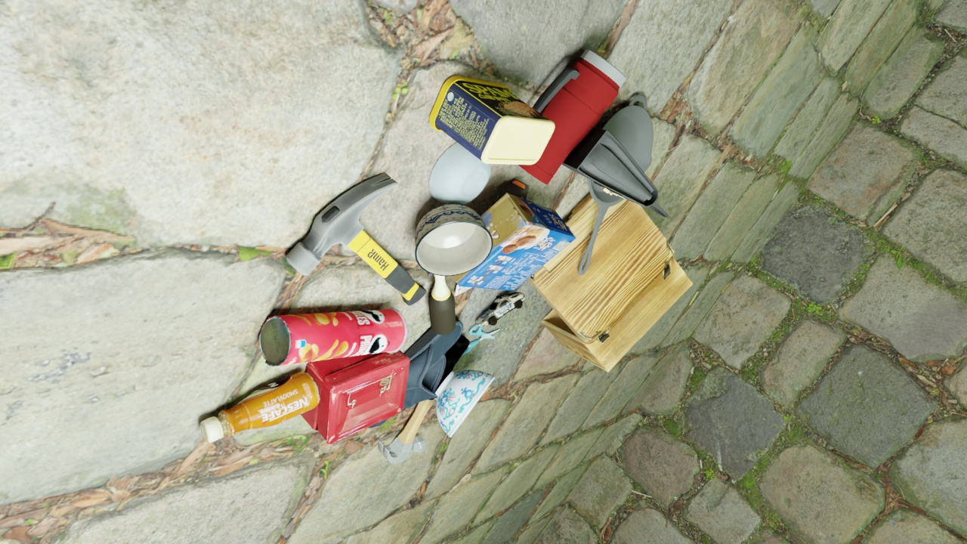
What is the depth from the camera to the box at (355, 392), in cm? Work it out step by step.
Opposite edges: (305, 371), (408, 371)
Physical size parallel to the image plane ~ 16.7 cm
Apparent size = 408 - 305 = 103 px
Focal length ~ 690 px
Depth = focal length * physical size / apparent size = 690 * 16.7 / 103 = 111.9 cm
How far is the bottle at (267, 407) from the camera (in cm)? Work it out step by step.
Opposite edges: (205, 438), (317, 385)
Physical size parallel to the image plane ~ 17.9 cm
Apparent size = sqrt((317 - 205)**2 + (438 - 385)**2) = 124 px
Depth = focal length * physical size / apparent size = 690 * 17.9 / 124 = 99.6 cm
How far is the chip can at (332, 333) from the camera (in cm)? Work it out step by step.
Opposite edges: (259, 343), (405, 326)
Physical size parallel to the image plane ~ 21.3 cm
Apparent size = sqrt((405 - 259)**2 + (343 - 326)**2) = 147 px
Depth = focal length * physical size / apparent size = 690 * 21.3 / 147 = 100.0 cm
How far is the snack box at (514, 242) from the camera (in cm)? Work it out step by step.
Opposite edges: (459, 287), (552, 210)
Physical size parallel to the image plane ~ 20.0 cm
Apparent size = sqrt((552 - 459)**2 + (287 - 210)**2) = 121 px
Depth = focal length * physical size / apparent size = 690 * 20.0 / 121 = 114.0 cm
